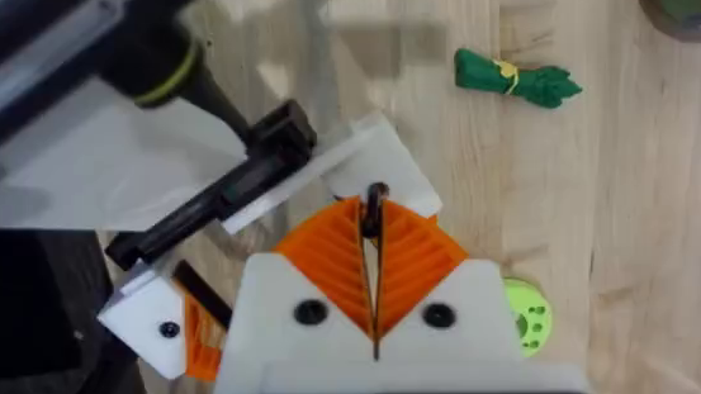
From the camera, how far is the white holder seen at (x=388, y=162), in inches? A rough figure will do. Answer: Looks like 8 inches.
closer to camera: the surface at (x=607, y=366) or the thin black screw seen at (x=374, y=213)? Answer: The thin black screw seen at (x=374, y=213) is nearer.
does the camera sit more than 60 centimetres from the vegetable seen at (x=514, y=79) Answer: no
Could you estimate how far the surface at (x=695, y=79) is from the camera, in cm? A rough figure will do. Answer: Roughly 40 centimetres.
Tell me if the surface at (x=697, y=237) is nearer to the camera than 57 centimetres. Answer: yes
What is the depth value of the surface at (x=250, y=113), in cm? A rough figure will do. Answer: It's roughly 38 centimetres from the lens.
